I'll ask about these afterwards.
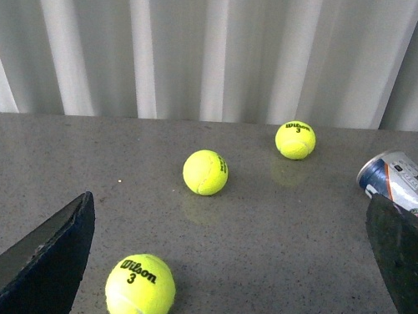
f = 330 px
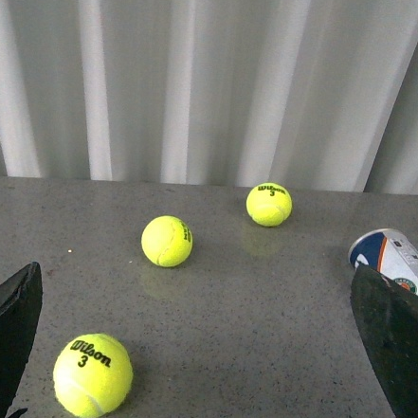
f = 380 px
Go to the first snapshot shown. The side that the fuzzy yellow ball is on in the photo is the left.
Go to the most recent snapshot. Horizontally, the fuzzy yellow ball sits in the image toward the left.
